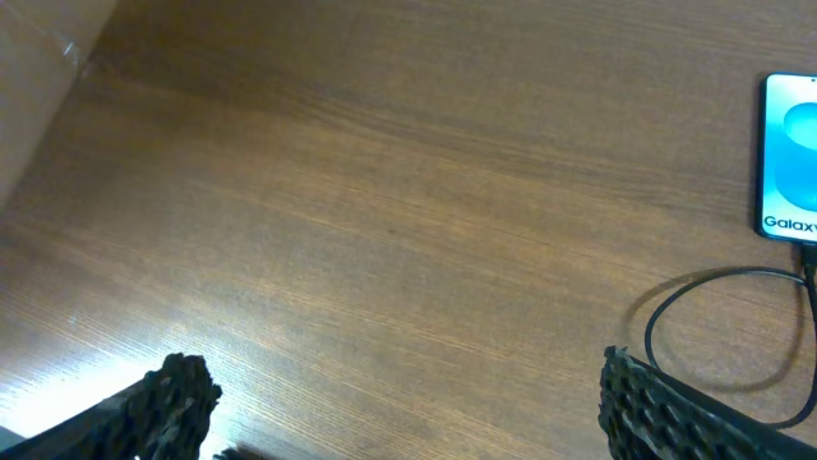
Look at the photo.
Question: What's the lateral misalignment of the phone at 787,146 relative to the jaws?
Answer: right 32.9 cm

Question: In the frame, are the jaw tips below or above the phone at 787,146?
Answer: below

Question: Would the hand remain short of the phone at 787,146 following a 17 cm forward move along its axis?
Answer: yes

